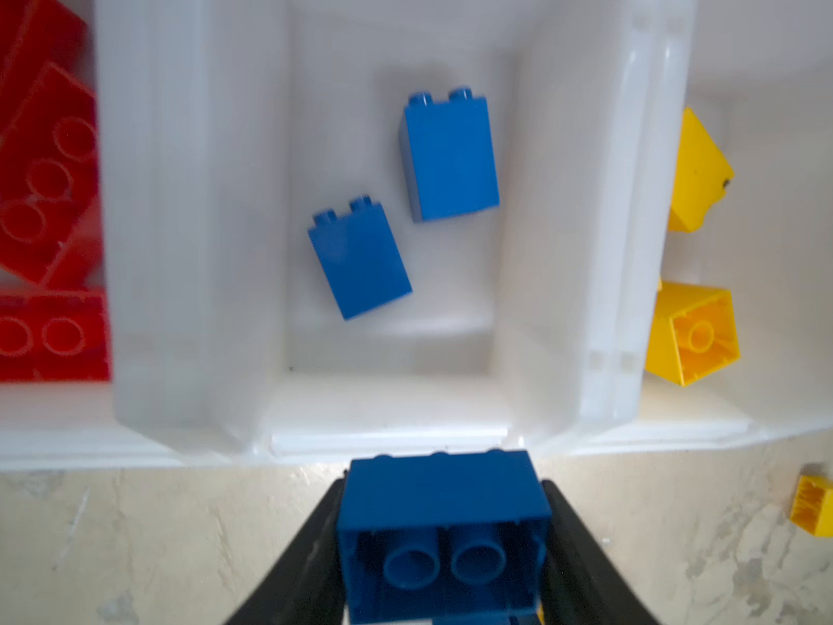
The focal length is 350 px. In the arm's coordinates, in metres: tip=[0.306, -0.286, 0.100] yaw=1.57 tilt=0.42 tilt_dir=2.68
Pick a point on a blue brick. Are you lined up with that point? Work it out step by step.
Blue brick: at (441, 520)
Spot straight below the gripper: (442, 504)
Offset right in the picture ≈ -0.003 m
Offset up in the picture ≈ 0.008 m, ignoring height (the point only appears below the landing spot because of the viewpoint)
Picture right, in the arm's axes = (cos(yaw), sin(yaw)) = (cos(1.57), sin(1.57)) = (0.001, 1.000)
Picture up, in the arm's axes = (-sin(yaw), cos(yaw)) = (-1.000, 0.001)
Move = offset right × picture right + offset up × picture up = -0.003 × (0.001, 1.000) + 0.008 × (-1.000, 0.001) = (-0.008, -0.003) m
Goal = tip + move = (0.306, -0.286) + (-0.008, -0.003) = (0.298, -0.289) m
Distance to move = √((-0.008)² + (-0.003)²) = 0.009 m
Lined up (within 0.02 m)? 0.009 < 0.02, so yes
